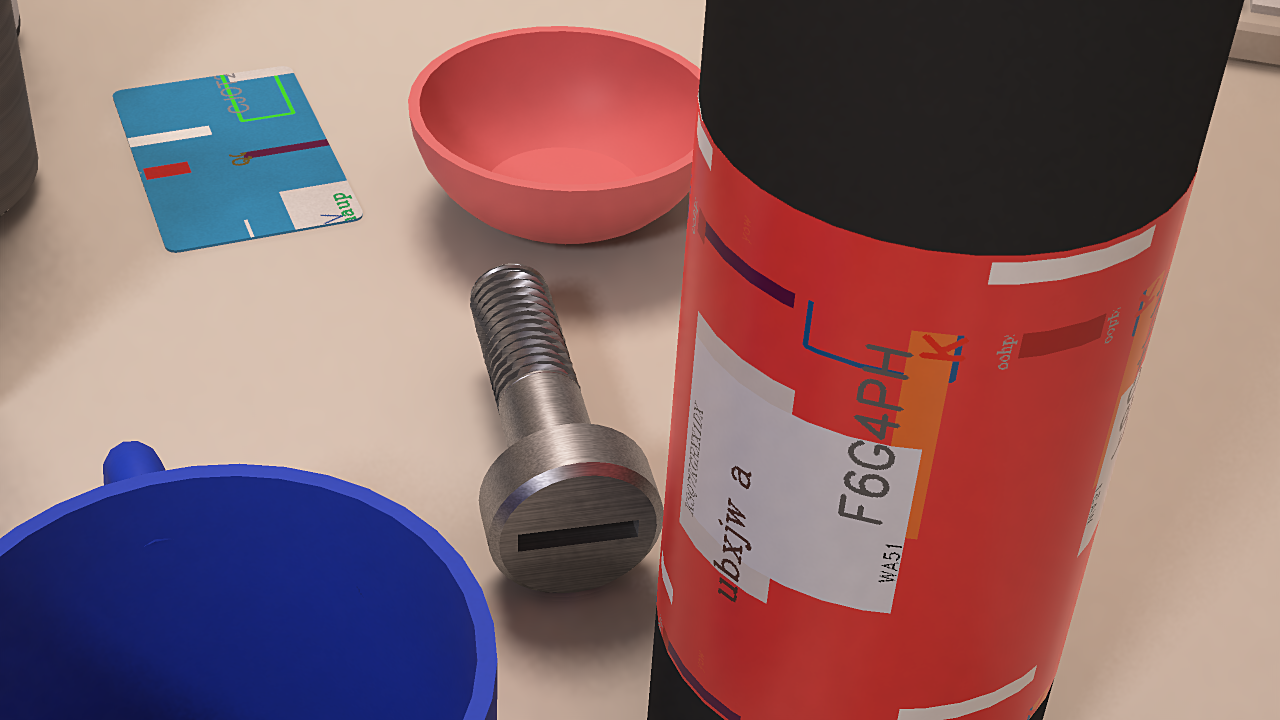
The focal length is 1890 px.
Prompt: How far apart, point to point, are the card at (233, 159) and the bolt at (556, 463)?
Response: 19.4 centimeters

Prompt: How much distance separates the camera from the bowl at (559, 130)?
Response: 54.7 centimeters

Prompt: Which one is closer up, the bolt at (556, 463) or the card at (233, 159)?
Response: the bolt

Prompt: The mug at (238, 603) is how far from the bowl at (559, 130)?
Response: 24.7 centimeters

